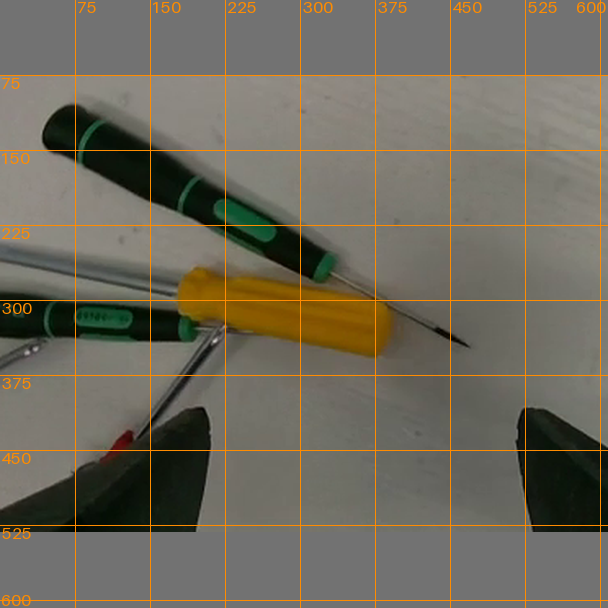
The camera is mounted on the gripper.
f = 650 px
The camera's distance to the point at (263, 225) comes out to 7.8 in.
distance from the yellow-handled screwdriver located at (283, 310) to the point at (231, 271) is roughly 1.1 in
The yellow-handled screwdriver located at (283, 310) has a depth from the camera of 7.8 in.
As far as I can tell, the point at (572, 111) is 7.0 in from the camera.
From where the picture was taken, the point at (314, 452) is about 8.6 in away.
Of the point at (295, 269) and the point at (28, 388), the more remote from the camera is the point at (28, 388).
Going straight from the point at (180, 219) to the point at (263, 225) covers 1.3 in.
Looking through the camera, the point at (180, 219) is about 8.6 in away.
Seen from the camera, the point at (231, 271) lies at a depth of 8.5 in.
